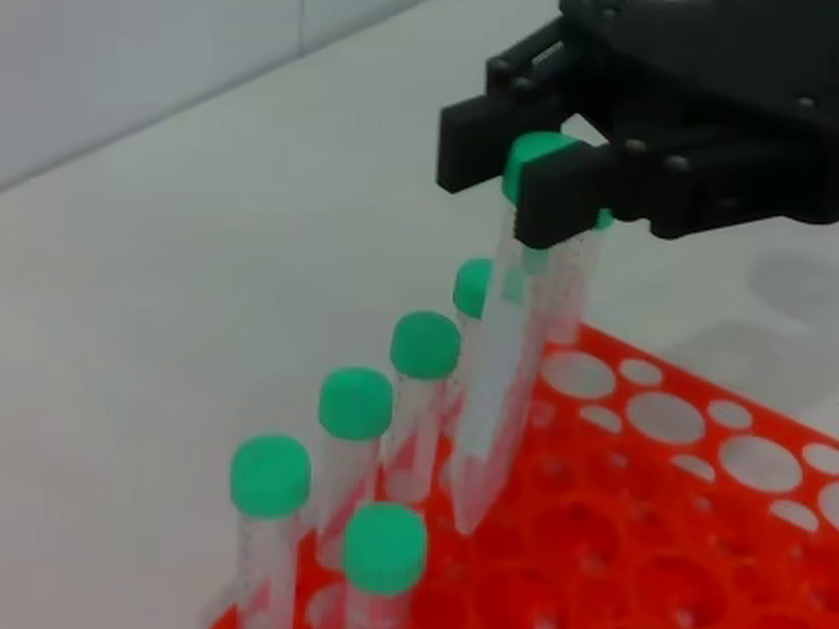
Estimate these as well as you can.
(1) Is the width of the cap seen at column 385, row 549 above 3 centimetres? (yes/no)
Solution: no
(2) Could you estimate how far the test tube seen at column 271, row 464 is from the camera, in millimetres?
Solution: Close to 318 millimetres.
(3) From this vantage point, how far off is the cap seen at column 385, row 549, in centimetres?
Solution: Approximately 30.0 centimetres.
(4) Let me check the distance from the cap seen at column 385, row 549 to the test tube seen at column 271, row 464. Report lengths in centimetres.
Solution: About 3.9 centimetres, straight-line.
